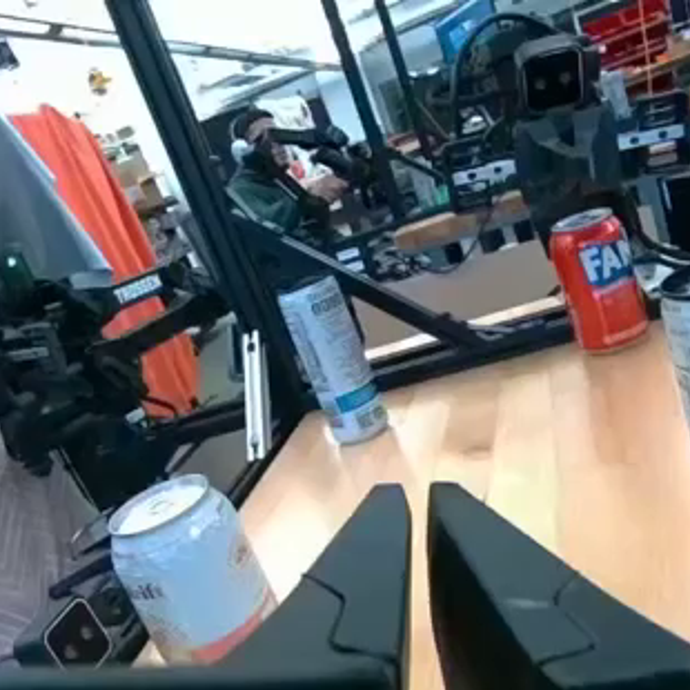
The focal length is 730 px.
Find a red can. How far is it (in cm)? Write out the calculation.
Pixel: (590, 257)
Edges: (564, 291), (632, 270)
Size in pixels = √((632 − 564)² + (291 − 270)²) = 71 px
Physical size ≈ 5.8 cm
Depth = focal length × physical size ÷ size in pixels = 730 × 5.8 ÷ 71 = 59.6 cm
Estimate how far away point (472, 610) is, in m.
0.082
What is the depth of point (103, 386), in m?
0.912
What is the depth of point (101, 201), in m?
2.903
